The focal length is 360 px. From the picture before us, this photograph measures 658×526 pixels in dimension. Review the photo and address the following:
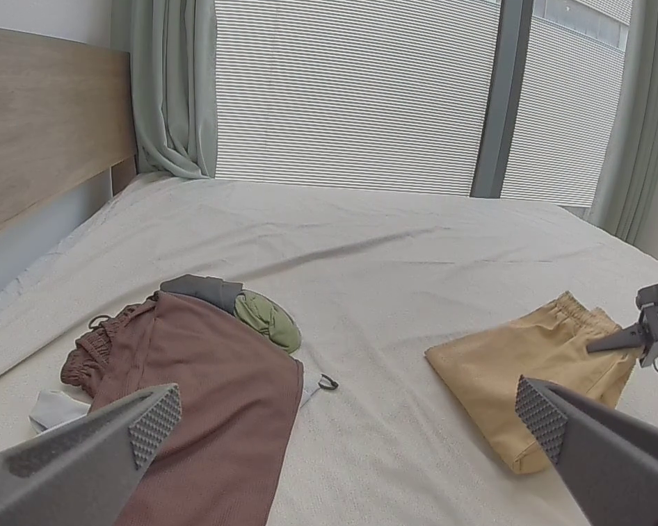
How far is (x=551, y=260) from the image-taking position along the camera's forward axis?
0.991 m

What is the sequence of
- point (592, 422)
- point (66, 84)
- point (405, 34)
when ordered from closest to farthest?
point (592, 422) → point (66, 84) → point (405, 34)

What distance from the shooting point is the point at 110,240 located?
0.797m

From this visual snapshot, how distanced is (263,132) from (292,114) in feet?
0.474

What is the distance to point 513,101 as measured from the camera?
57.91 inches

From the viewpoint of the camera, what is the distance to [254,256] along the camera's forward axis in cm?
83.0

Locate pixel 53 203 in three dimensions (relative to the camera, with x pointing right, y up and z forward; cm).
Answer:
(-68.8, 12.8, 76.5)

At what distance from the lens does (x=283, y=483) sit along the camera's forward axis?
37.0 cm

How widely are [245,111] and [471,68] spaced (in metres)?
1.085

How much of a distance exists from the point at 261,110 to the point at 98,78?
0.664 metres

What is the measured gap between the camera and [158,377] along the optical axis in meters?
0.420

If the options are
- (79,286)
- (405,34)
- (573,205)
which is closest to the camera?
(79,286)

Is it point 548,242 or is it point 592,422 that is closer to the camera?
point 592,422

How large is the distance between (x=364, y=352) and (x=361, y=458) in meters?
0.195

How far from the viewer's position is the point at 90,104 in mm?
880

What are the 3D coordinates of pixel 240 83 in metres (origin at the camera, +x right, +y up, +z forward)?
(-0.368, 0.722, 1.328)

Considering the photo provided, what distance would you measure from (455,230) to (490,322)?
53.3 centimetres

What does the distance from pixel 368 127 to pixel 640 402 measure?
140.4 cm

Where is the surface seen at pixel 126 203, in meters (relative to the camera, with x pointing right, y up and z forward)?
(-0.622, 0.169, 1.015)

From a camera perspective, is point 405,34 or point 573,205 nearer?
point 405,34

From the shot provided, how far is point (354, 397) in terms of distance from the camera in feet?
1.640

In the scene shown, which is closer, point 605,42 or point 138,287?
point 138,287

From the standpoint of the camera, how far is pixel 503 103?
58.93 inches
